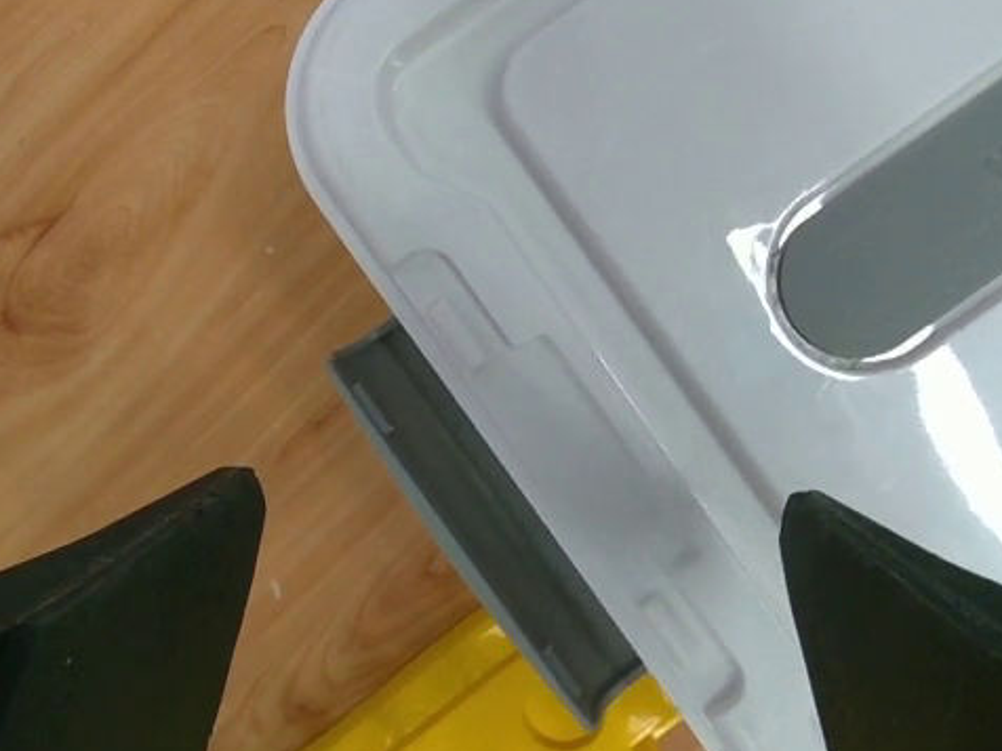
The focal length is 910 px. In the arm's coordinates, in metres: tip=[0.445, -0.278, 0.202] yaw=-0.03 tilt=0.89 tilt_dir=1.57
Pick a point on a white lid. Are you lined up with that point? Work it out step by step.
White lid: pixel (613, 72)
Where the gripper would land if lowered vertically: (523, 484)
Error right in the picture ≈ 0.016 m
Error up in the picture ≈ 0.079 m
Picture right, in the arm's axes = (cos(yaw), sin(yaw)) = (cos(-0.03), sin(-0.03)) = (1.000, -0.030)
Picture up, in the arm's axes = (-sin(yaw), cos(yaw)) = (0.030, 1.000)
Move = error right · picture right + error up · picture up = 0.016 · (1.000, -0.030) + 0.079 · (0.030, 1.000) = (0.018, 0.079) m
New position = tip + move = (0.445, -0.278) + (0.018, 0.079) = (0.463, -0.199) m
Length of the move = √(0.018² + 0.079²) = 0.081 m
Lined up (within 0.02 m)? 0.081 ≥ 0.02, so no
